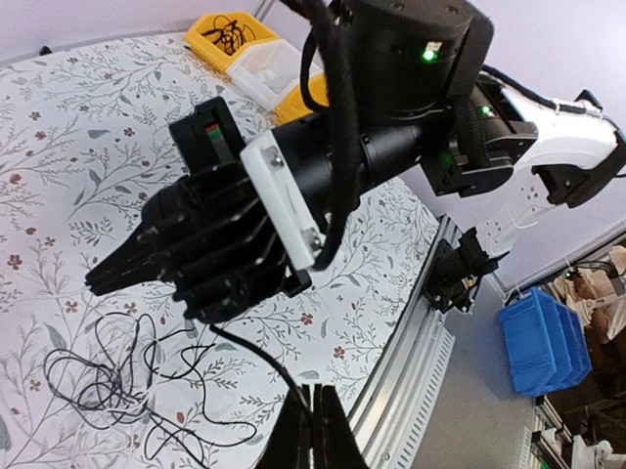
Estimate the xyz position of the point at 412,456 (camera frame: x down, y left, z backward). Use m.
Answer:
(0.319, -0.144, -0.380)

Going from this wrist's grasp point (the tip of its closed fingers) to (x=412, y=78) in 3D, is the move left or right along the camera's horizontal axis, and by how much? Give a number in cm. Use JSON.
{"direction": "right", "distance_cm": 4.3}

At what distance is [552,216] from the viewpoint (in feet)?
2.175

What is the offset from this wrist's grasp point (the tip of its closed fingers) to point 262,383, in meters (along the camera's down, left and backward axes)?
(0.117, 0.052, -0.244)

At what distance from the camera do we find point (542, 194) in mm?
379

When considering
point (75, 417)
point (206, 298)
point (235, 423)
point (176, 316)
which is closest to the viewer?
point (206, 298)

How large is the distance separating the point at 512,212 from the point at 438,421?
0.346 metres

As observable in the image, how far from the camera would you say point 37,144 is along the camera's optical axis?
311 mm

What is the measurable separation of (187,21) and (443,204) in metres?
0.769

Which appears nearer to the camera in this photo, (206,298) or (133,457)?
(206,298)

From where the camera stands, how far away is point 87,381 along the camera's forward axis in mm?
237

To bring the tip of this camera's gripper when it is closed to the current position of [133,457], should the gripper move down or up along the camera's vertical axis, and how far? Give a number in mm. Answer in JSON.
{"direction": "down", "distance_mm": 155}

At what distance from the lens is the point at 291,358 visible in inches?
14.74

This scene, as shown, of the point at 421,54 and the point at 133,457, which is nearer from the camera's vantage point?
the point at 421,54

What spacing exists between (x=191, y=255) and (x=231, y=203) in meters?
0.030

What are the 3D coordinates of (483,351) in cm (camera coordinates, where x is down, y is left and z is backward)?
(25.4, -36.3, -60.2)

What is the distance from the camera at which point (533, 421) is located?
1.934 feet

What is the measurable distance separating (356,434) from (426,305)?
288 mm

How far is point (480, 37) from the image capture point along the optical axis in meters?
0.124

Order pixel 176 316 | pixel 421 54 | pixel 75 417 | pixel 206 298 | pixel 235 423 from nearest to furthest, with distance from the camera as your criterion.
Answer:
pixel 421 54, pixel 206 298, pixel 75 417, pixel 235 423, pixel 176 316

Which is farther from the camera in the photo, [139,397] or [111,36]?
[111,36]

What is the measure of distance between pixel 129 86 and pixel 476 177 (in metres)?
0.505

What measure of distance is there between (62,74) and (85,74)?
0.130ft

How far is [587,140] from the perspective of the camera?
0.775 ft

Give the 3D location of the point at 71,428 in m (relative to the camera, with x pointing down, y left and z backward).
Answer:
(0.175, 0.210, -0.206)

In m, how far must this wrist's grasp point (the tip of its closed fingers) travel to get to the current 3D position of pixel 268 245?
0.075

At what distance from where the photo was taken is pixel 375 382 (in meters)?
0.420
